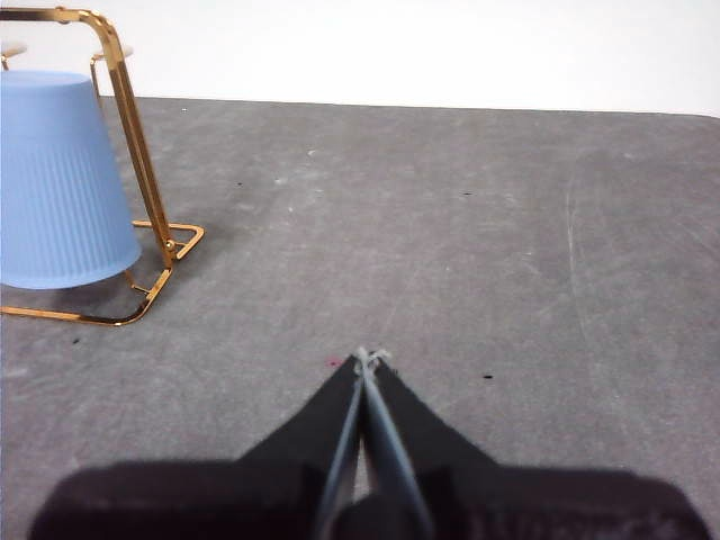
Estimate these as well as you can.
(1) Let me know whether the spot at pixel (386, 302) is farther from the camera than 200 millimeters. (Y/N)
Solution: Y
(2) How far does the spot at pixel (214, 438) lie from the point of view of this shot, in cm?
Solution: About 25.2 centimeters
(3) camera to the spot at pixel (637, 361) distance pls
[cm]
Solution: About 29.8 centimeters
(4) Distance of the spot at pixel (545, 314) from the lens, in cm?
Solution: About 33.4 centimeters
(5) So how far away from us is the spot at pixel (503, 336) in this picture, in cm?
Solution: About 31.5 centimeters
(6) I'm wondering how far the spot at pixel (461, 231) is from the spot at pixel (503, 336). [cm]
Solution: About 13.3 centimeters
